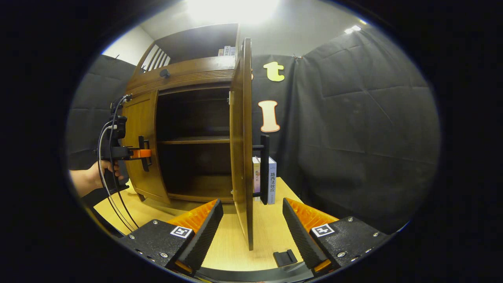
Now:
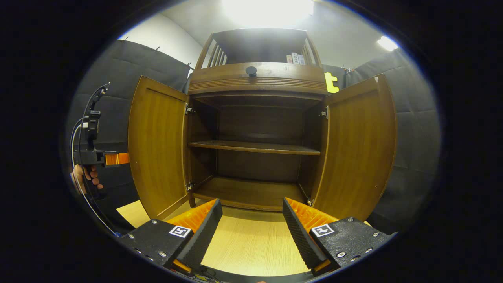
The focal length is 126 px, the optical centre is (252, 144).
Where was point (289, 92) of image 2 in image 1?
[194, 86]
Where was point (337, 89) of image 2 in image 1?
[282, 76]
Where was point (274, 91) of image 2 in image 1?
[182, 87]
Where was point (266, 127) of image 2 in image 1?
[197, 122]
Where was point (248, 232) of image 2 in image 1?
hidden
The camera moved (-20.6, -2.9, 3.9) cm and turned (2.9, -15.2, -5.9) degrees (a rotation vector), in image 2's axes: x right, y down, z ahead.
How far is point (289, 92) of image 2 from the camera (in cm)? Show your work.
Match in image 1: (194, 86)
Lens distortion: too large to triangulate
Estimated depth ≈ 39.5 cm
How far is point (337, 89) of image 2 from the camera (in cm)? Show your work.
Match in image 1: (282, 76)
Lens distortion: too large to triangulate
Estimated depth ≈ 93.4 cm
